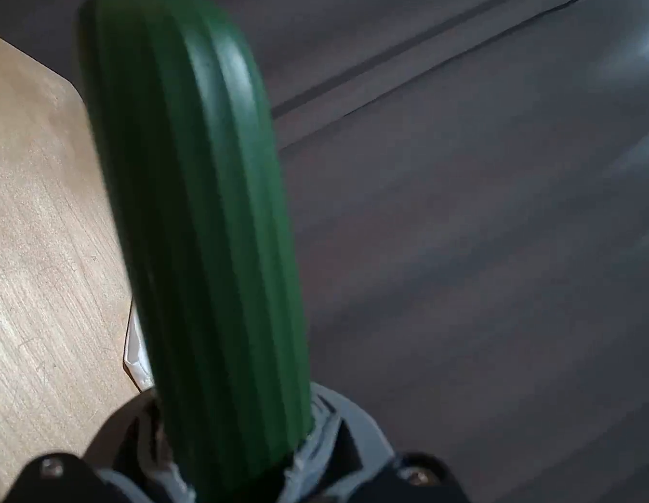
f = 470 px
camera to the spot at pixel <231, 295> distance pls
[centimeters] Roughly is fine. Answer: ~7 centimeters
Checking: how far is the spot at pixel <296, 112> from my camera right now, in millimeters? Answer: ~1012 millimeters
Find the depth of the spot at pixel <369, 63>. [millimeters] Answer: ~1027 millimeters
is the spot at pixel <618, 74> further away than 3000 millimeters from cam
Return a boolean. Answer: False
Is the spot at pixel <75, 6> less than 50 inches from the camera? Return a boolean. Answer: True
